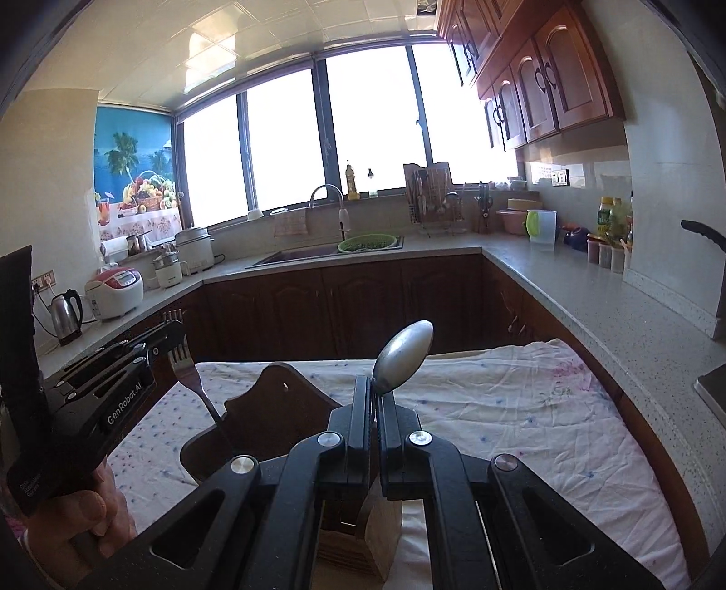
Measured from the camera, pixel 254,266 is 138 cm away.
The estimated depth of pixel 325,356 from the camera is 140 cm.
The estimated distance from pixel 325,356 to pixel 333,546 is 130 cm.
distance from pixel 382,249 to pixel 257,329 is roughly 76 cm
